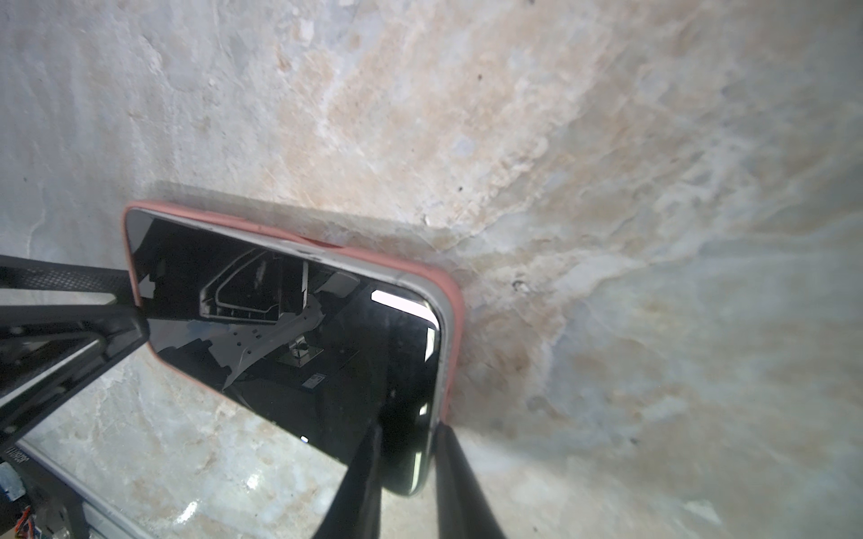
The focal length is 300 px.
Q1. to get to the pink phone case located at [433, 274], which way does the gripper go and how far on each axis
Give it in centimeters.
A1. 0.8 cm to the right; 4.6 cm up; 1.9 cm forward

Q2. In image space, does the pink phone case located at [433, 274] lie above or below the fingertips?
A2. above

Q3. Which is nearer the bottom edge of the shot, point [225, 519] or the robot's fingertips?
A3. point [225, 519]

